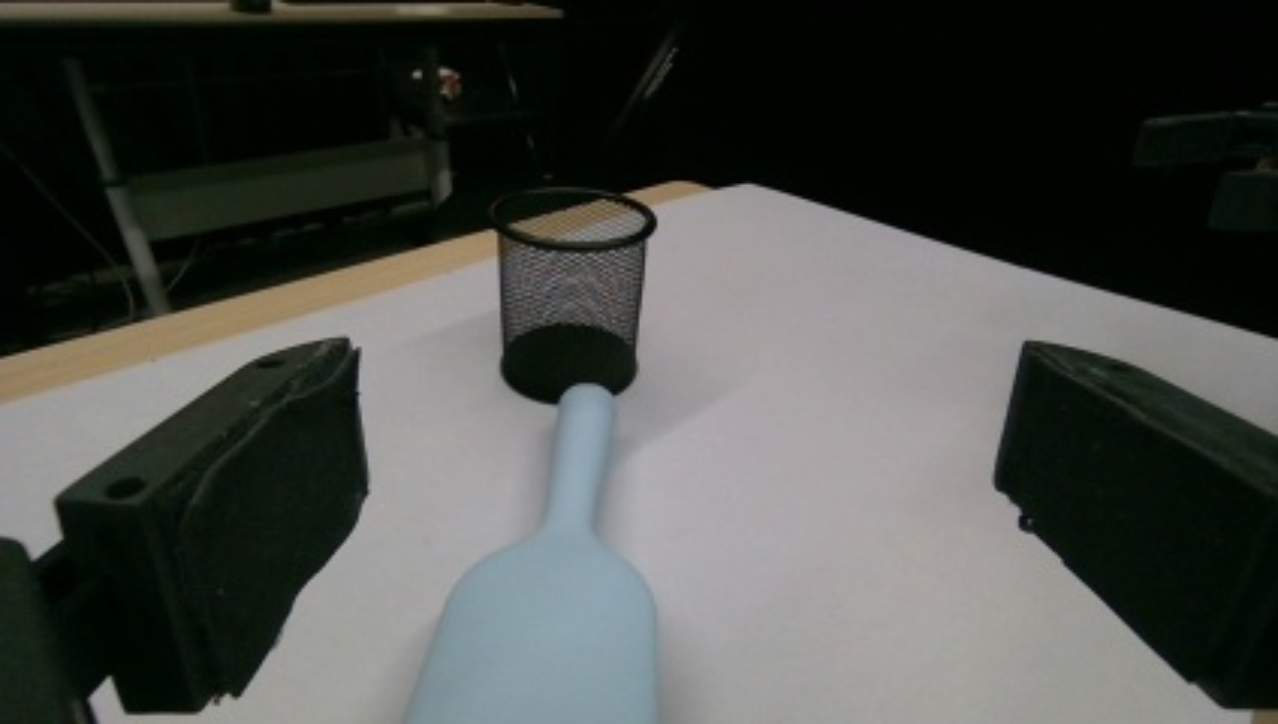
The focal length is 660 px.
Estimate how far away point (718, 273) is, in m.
0.536
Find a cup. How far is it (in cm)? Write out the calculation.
Position in the image: (589, 279)
Opposite edges: (502, 299), (640, 288)
Size in pixels = √((640 - 502)² + (299 - 288)²) = 138 px
Real size ≈ 7.5 cm
Distance = focal length · real size / size in pixels = 660 · 7.5 / 138 = 35.9 cm
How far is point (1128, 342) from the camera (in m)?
0.481
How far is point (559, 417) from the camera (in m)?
0.320
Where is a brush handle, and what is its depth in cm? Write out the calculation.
Position in the image: (589, 405)
Opposite edges: (552, 454), (606, 461)
Size in pixels = √((606 - 552)² + (461 - 454)²) = 54 px
Real size ≈ 2.4 cm
Distance = focal length · real size / size in pixels = 660 · 2.4 / 54 = 29.3 cm
